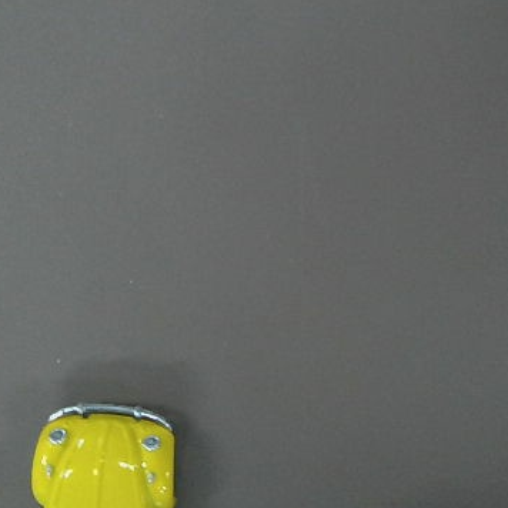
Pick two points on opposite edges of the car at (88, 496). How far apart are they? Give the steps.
Real size: about 4.7 cm
Endpoints: (34, 496), (173, 496)
Apparent size = 173 - 34 = 139 px
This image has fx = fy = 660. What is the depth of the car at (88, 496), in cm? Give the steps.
Depth = focal length * real size / apparent size = 660 * 4.7 / 139 = 22.3 cm
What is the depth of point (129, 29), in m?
0.228
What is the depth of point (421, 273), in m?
0.238
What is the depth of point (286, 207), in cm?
23.5
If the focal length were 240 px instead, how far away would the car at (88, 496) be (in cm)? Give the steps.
Depth = focal length * real size / apparent size = 240 * 4.7 / 139 = 8.1 cm
